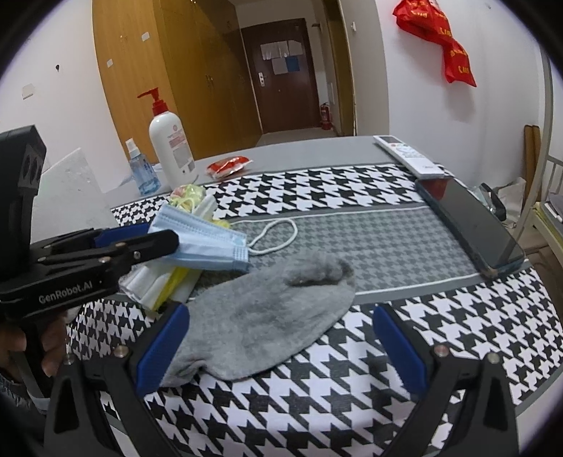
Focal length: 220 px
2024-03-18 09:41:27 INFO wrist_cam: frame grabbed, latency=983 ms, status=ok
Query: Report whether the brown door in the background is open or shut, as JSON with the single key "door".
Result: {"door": "shut"}
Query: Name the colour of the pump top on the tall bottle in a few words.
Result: red
Query: Distance, the white pump bottle @ 170,147 to the point at 318,106?
Result: About 366.2 cm apart.
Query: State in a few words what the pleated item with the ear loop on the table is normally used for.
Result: covering the nose and mouth
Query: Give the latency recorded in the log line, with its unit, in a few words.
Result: 983 ms
